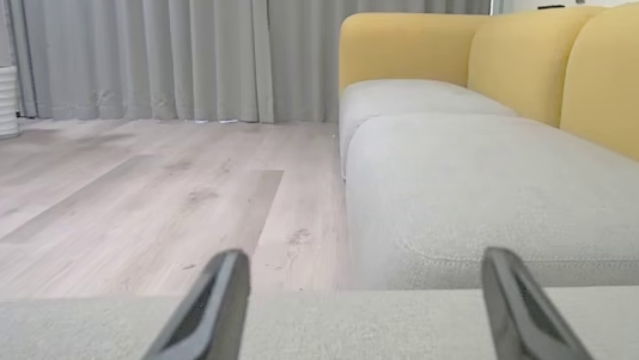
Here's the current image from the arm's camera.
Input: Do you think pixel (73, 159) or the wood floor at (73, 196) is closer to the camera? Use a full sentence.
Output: Comparing pixel (73, 159) with the wood floor at (73, 196), the nearer to the camera is the wood floor at (73, 196).
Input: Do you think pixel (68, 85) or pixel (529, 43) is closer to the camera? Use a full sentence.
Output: Comparing pixel (68, 85) with pixel (529, 43), the nearer to the camera is pixel (529, 43).
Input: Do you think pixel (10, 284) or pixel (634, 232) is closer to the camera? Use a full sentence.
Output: Comparing pixel (10, 284) with pixel (634, 232), the nearer to the camera is pixel (634, 232).
